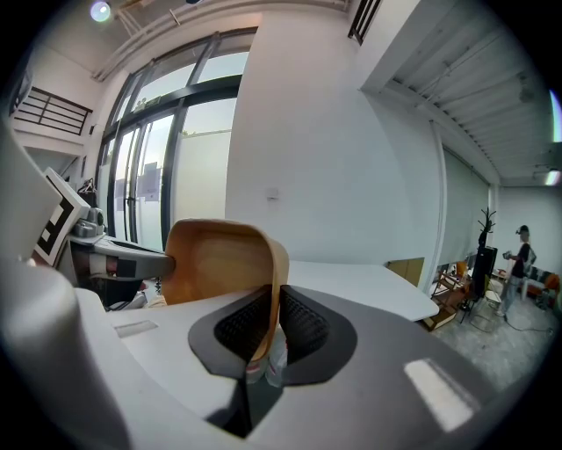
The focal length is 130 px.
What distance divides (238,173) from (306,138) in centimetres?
59.8

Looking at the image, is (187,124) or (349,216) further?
(187,124)

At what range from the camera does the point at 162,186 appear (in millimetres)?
1254

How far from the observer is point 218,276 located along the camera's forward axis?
0.490 feet

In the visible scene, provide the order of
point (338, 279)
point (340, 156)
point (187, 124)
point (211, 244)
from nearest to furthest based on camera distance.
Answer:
point (211, 244) → point (338, 279) → point (340, 156) → point (187, 124)

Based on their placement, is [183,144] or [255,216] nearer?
[255,216]

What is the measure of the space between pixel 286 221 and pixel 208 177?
39.25 inches

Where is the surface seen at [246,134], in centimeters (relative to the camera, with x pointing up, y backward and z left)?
(69.6, -92.7, 27.1)

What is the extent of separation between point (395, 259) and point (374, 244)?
13.12 inches

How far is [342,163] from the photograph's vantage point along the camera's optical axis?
3.080ft

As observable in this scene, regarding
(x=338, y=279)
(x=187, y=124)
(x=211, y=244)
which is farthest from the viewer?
(x=187, y=124)

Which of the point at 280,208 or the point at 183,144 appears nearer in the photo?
the point at 280,208

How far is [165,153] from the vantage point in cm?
120.1

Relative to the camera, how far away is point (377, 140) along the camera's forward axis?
35.49 inches

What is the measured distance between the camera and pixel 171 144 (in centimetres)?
120.9

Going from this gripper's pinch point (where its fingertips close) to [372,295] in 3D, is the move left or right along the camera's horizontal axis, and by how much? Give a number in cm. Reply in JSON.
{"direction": "right", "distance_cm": 43.8}

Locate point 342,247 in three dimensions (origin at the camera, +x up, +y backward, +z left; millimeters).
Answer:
(-201, -1011, -499)

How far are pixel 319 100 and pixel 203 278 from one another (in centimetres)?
139.7

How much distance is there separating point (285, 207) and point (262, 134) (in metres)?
0.613

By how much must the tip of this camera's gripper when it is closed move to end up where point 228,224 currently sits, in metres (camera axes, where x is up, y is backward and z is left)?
(0.051, -0.028, 0.047)

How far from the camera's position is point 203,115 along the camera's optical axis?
1235 mm

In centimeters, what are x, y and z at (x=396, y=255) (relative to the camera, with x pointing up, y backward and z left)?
(-31.3, -101.3, -110.7)

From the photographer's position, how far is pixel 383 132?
888 millimetres

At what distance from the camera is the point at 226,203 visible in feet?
3.259

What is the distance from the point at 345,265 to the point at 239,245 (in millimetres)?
937

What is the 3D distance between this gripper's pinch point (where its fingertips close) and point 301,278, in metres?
0.682

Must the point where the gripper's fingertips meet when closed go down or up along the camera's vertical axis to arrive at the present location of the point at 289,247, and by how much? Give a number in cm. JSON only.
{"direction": "down", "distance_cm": 14.1}
